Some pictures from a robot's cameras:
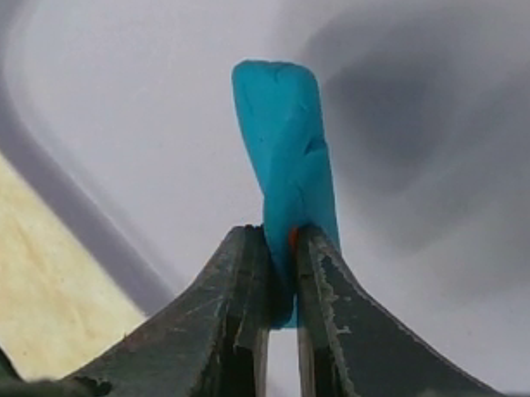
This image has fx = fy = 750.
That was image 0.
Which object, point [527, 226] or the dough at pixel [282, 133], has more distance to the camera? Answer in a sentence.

Comparing how far point [527, 226] and the dough at pixel [282, 133] are from the camera, the farther is point [527, 226].

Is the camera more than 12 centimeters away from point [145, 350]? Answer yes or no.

no

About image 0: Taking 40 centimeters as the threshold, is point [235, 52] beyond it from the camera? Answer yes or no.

no

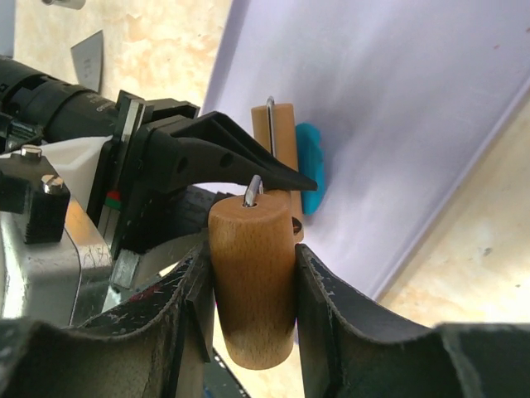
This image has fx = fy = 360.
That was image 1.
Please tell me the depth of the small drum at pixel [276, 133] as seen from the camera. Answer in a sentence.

The distance between the camera and the small drum at pixel [276, 133] comes out to 22.7 centimeters.

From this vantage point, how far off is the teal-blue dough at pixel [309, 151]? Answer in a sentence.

The depth of the teal-blue dough at pixel [309, 151] is 26.1 centimeters.

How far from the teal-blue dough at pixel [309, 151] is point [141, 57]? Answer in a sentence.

The real-world distance between point [141, 57] and the teal-blue dough at pixel [309, 151] is approximately 25.6 centimeters.

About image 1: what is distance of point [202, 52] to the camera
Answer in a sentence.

By my estimate, point [202, 52] is 34.3 centimeters from the camera.

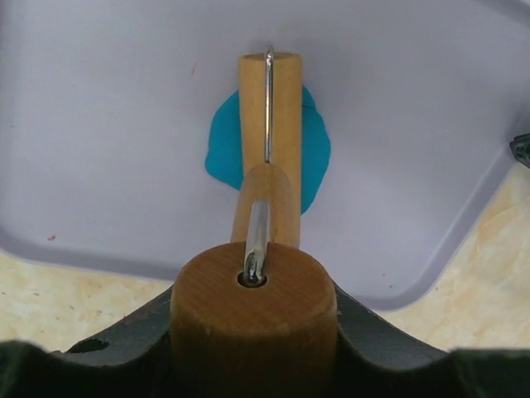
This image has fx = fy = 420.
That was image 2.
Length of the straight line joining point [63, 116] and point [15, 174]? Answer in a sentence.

The vector from point [63, 116] to point [15, 174] has a length of 4.3 centimeters.

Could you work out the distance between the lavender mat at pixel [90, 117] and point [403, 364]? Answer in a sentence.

Between the lavender mat at pixel [90, 117] and point [403, 364], the distance is 20.2 centimeters.

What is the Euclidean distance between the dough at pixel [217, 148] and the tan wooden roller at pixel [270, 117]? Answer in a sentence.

Going straight from the dough at pixel [217, 148] to the tan wooden roller at pixel [270, 117] covers 6.1 centimeters.

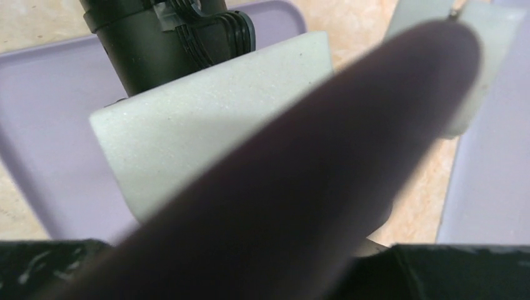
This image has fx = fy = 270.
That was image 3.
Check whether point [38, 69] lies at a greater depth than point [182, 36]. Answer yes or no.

yes

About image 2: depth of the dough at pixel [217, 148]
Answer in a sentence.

The camera is separated from the dough at pixel [217, 148] by 23.6 centimeters.

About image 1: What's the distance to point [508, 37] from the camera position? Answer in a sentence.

Point [508, 37] is at a depth of 19.4 centimeters.

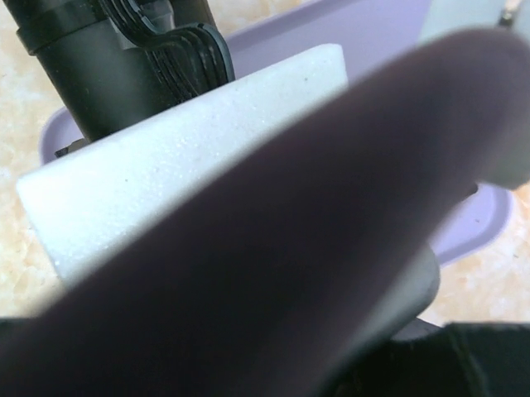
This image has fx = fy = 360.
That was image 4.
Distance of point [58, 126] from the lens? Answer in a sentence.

Point [58, 126] lies at roughly 24.9 centimeters from the camera.

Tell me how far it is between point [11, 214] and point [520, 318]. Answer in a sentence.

Measured point to point, point [11, 214] and point [520, 318] are 42.7 centimeters apart.

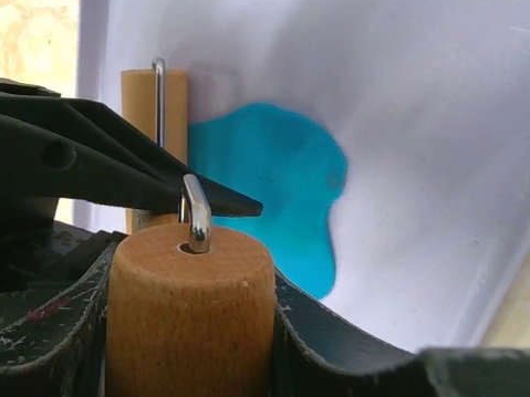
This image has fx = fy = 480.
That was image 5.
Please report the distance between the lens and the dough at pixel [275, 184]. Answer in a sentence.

The distance between the camera and the dough at pixel [275, 184] comes out to 21.3 centimeters.

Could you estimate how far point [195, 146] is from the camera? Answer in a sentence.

Point [195, 146] is at a depth of 23.4 centimeters.

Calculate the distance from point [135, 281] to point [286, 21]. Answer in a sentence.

As the crow flies, point [135, 281] to point [286, 21] is 14.3 centimeters.

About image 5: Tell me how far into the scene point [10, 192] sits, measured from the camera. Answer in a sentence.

Point [10, 192] appears at a camera distance of 11.3 centimeters.

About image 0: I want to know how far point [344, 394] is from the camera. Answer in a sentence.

Along the camera's viewing axis, point [344, 394] is 7.3 centimeters out.

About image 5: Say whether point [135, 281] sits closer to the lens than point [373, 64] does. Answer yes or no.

yes

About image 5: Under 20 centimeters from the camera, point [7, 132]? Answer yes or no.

yes

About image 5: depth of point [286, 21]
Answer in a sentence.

The depth of point [286, 21] is 19.1 centimeters.

